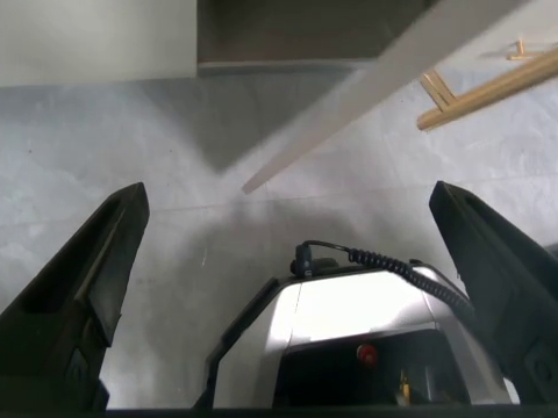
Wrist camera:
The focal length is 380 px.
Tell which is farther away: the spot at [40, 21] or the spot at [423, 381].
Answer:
The spot at [423, 381].
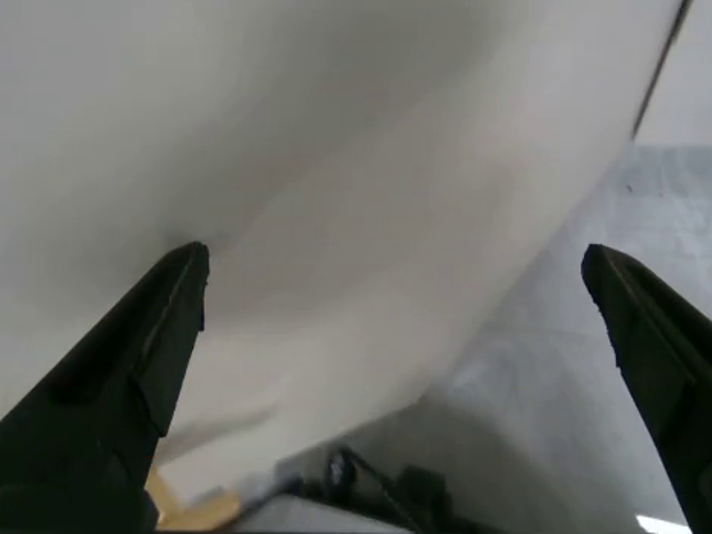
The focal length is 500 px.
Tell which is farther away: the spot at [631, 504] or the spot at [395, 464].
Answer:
The spot at [395, 464].
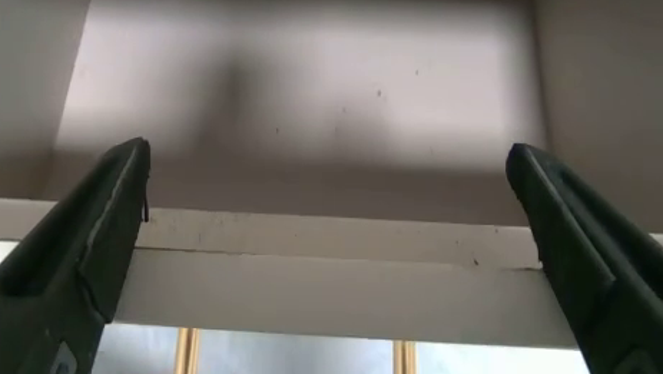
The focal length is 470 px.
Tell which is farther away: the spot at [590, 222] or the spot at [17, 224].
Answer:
The spot at [17, 224].
